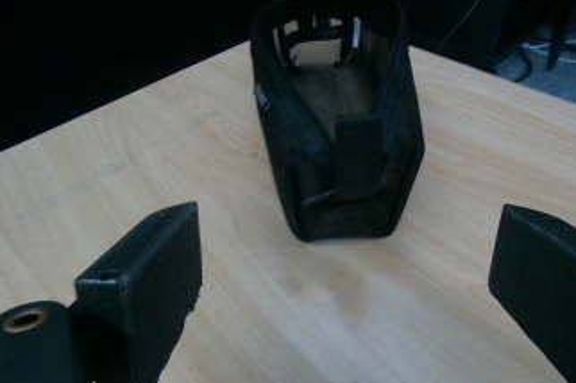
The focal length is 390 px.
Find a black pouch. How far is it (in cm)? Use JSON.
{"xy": [337, 106], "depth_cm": 29.8}
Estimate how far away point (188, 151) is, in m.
0.273
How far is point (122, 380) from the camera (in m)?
0.067
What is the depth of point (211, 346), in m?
0.176
